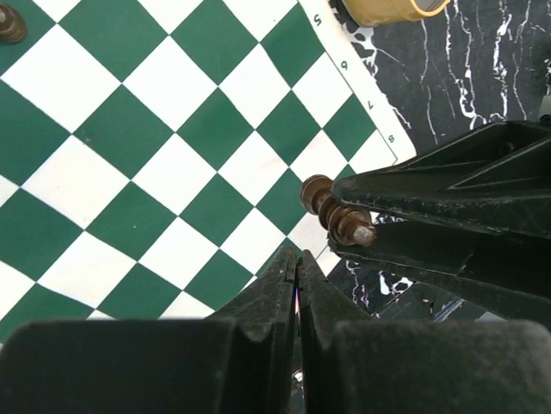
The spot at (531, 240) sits 12 cm from the camera.
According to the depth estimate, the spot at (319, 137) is 27 cm from the camera.
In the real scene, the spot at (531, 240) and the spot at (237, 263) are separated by 19 cm, point to point.
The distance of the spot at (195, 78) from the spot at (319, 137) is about 10 cm.
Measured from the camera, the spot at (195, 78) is 22 cm away.
